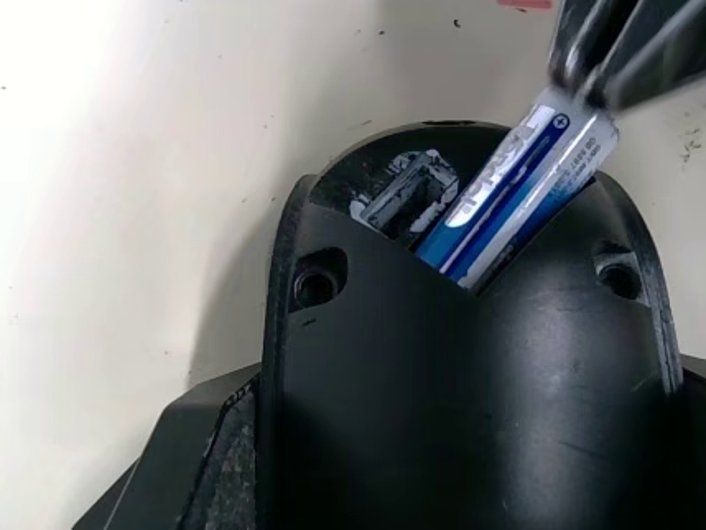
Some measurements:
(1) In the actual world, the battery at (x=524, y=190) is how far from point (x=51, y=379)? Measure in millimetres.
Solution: Estimated: 83 mm.
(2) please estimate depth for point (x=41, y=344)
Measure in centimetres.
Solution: Roughly 11.4 cm from the viewpoint.
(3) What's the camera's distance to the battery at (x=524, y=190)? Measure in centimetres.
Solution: Around 8.6 cm.
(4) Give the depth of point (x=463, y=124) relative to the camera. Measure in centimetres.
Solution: It's roughly 10.1 cm from the lens.
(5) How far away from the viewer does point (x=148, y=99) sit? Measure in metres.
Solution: Somewhere near 0.133 m.
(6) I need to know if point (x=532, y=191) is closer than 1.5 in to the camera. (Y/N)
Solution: N.
